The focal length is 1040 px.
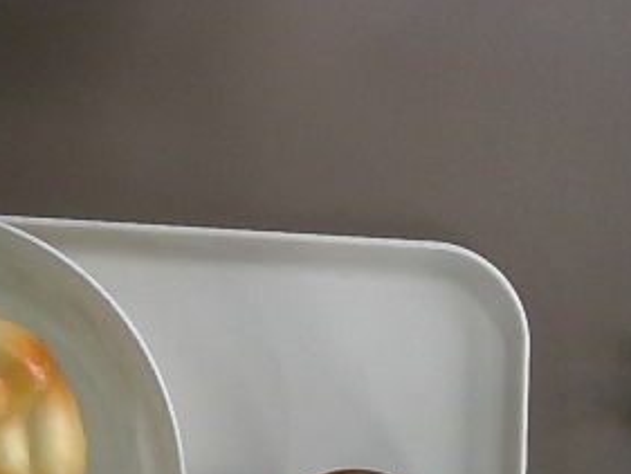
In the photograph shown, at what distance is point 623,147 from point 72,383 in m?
0.215

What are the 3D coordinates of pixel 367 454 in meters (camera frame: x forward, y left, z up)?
(0.365, -0.018, -0.077)

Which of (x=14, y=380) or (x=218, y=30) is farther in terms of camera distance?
(x=218, y=30)

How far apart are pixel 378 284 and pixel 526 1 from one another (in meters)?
0.121

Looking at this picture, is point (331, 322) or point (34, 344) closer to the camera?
point (34, 344)

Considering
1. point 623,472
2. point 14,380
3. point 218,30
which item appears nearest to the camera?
point 14,380

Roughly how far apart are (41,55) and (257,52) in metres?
0.081

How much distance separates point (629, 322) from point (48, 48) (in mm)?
236

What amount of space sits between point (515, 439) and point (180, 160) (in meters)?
0.156

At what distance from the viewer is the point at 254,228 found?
0.377m

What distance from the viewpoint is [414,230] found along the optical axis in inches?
14.88

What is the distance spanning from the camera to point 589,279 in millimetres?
376

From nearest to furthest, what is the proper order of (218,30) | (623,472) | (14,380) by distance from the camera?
(14,380)
(623,472)
(218,30)

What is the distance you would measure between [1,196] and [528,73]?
0.200 m

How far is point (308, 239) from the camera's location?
1.217ft

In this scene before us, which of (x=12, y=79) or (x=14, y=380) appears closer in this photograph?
(x=14, y=380)

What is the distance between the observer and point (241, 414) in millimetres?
366

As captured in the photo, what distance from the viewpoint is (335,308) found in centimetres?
37.2

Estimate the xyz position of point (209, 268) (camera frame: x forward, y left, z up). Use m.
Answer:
(0.374, 0.038, -0.011)

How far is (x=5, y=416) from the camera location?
1.108 ft

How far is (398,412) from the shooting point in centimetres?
36.7

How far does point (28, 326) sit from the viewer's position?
357mm

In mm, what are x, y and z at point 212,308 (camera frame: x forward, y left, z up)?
(372, 37, -26)
